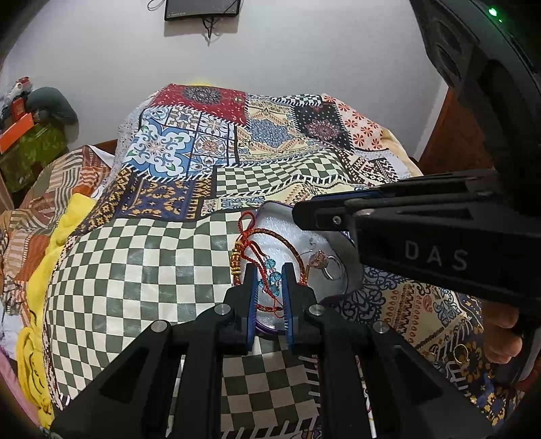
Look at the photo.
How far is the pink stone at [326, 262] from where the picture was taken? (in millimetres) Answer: 158mm.
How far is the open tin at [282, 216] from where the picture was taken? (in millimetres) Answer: 172mm.
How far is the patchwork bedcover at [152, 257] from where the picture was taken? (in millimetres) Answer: 150mm.
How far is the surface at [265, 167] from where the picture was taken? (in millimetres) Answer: 340mm.
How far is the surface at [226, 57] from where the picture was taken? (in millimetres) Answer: 916mm.
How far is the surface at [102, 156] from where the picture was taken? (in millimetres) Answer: 552mm.
